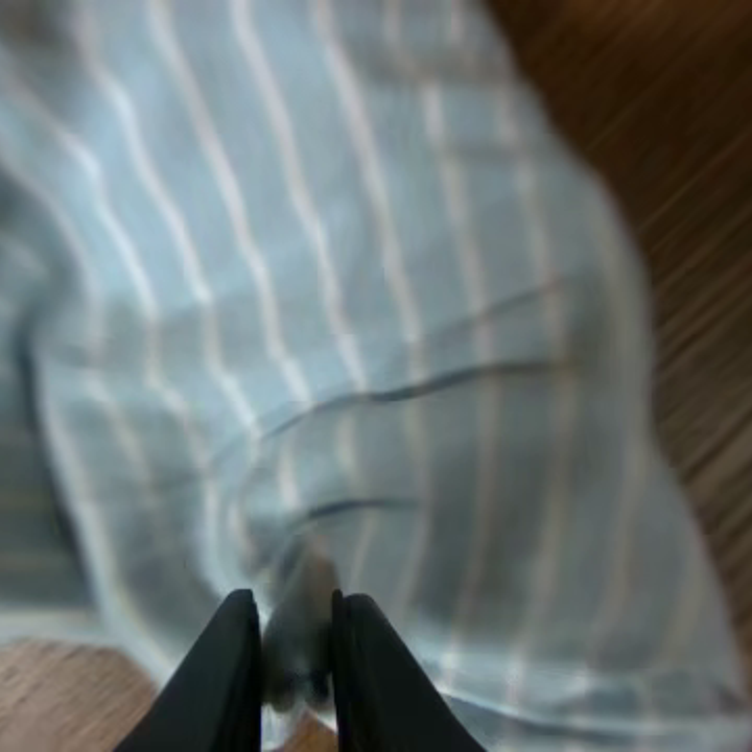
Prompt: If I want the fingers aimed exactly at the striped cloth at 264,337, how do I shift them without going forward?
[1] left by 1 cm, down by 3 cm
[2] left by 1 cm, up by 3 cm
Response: 2

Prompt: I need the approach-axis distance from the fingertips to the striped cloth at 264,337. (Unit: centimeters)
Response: 2 cm

